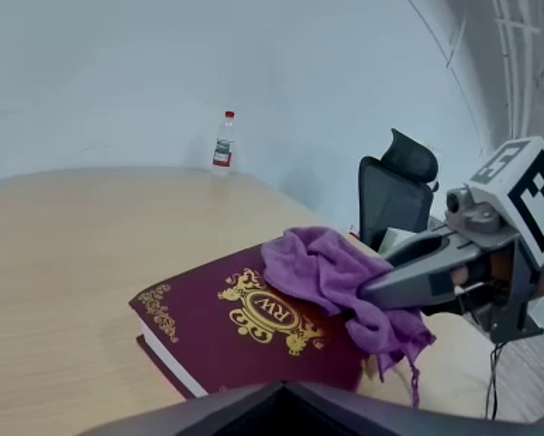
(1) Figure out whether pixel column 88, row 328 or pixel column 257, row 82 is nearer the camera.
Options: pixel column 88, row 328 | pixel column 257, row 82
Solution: pixel column 88, row 328
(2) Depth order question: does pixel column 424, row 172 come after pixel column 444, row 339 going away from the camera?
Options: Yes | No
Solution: Yes
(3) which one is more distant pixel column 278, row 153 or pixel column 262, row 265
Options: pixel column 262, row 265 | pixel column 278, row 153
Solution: pixel column 278, row 153
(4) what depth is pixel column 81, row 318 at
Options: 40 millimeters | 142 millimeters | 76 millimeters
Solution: 142 millimeters
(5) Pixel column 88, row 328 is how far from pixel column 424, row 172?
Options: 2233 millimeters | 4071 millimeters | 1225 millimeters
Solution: 1225 millimeters
